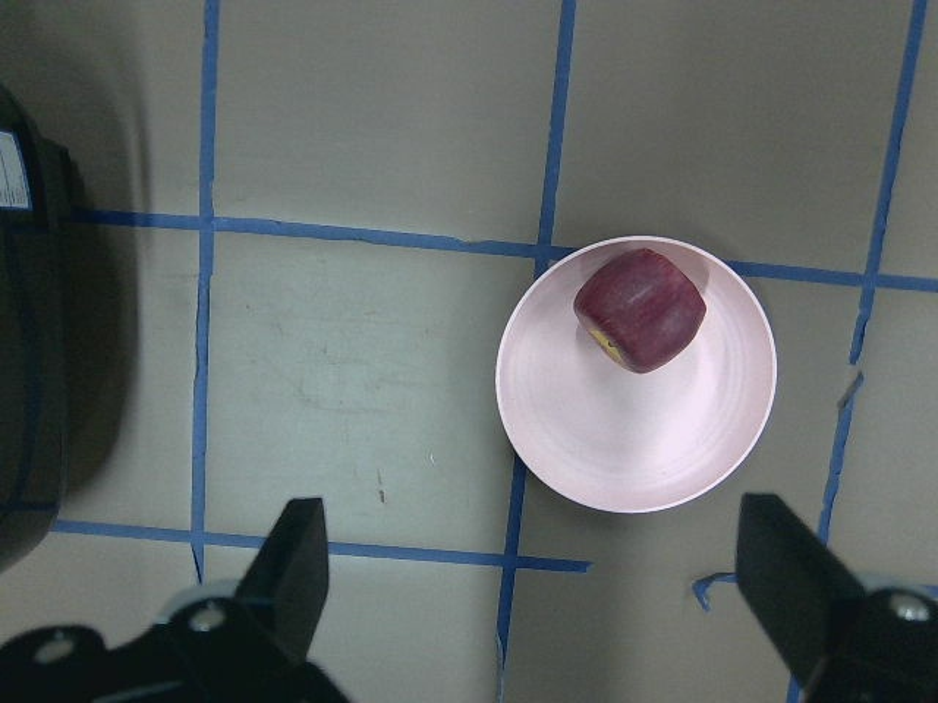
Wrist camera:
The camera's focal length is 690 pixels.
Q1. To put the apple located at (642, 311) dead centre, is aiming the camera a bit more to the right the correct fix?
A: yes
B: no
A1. A

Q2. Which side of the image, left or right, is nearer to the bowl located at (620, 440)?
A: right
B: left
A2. A

